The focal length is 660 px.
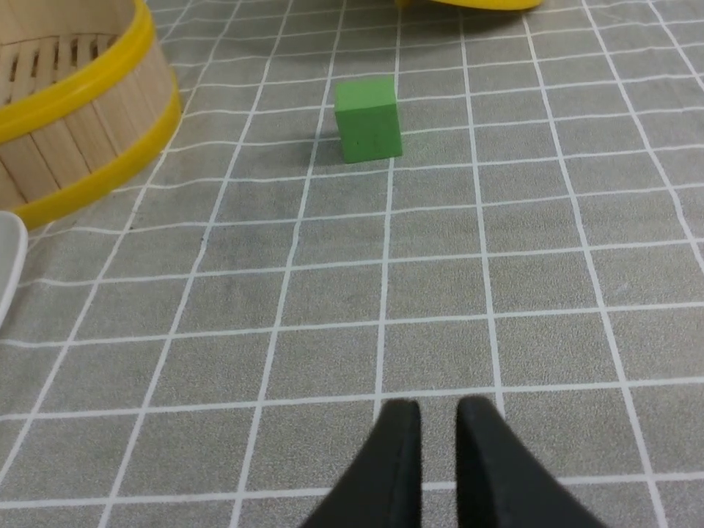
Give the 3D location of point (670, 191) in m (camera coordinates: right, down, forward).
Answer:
(0.170, -0.039, 0.345)

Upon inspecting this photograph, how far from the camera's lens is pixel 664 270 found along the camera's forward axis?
30.3 centimetres

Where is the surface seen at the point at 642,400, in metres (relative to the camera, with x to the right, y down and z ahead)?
(0.114, 0.054, 0.253)

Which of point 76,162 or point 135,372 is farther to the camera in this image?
point 76,162

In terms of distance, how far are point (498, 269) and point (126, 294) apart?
0.19 metres

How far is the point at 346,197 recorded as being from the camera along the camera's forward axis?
1.261 feet

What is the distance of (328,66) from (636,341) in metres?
0.33

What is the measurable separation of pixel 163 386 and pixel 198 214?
0.12 m

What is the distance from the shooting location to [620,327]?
0.28 meters

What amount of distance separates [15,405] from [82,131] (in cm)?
16.6

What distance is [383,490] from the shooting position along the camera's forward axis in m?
0.08

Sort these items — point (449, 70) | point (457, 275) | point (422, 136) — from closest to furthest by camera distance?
point (457, 275) → point (422, 136) → point (449, 70)

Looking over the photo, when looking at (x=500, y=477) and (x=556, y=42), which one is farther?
(x=556, y=42)

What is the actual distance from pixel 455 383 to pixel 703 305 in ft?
0.38

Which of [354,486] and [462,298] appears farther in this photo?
[462,298]

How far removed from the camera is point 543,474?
0.281ft

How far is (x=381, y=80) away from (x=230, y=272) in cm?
15.1

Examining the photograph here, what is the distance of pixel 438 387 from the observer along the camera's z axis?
0.27m

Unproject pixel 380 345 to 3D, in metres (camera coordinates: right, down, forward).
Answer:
(0.013, 0.037, 0.297)

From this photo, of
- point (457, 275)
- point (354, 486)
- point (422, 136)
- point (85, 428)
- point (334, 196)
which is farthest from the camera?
point (422, 136)

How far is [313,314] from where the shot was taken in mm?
318

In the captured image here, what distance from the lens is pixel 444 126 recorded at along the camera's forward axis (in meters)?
0.43

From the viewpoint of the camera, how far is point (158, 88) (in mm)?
453
